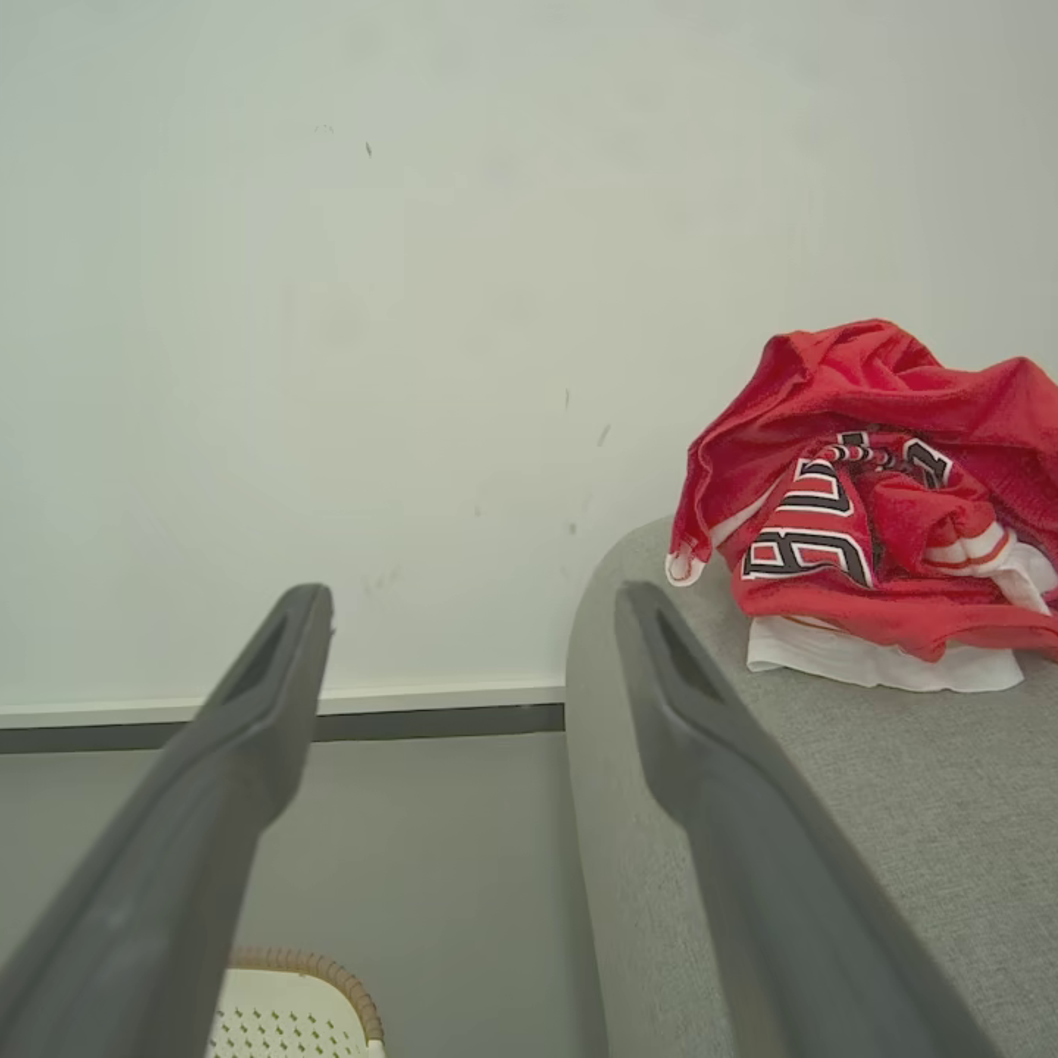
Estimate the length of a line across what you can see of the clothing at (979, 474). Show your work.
Physical size ≈ 13.6 cm
Opposite edges: (929, 662), (1009, 362)
Size in pixels = √((1009 - 929)² + (662 - 362)²) = 310 px
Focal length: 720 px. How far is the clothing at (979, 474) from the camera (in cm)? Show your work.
Depth = focal length · physical size / size in pixels = 720 · 13.6 / 310 = 31.6 cm
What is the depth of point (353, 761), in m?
0.811
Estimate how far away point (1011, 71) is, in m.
0.509
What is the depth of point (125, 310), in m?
0.611
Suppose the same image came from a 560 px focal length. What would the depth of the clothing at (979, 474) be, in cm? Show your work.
Depth = focal length · physical size / size in pixels = 560 · 13.6 / 310 = 24.6 cm
